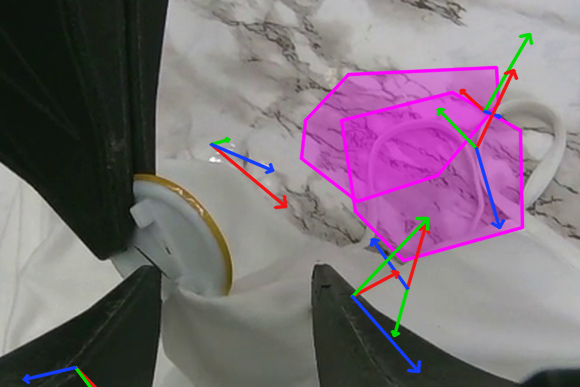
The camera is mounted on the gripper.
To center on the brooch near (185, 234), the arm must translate left.
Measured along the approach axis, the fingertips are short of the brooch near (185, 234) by 0.6 cm.
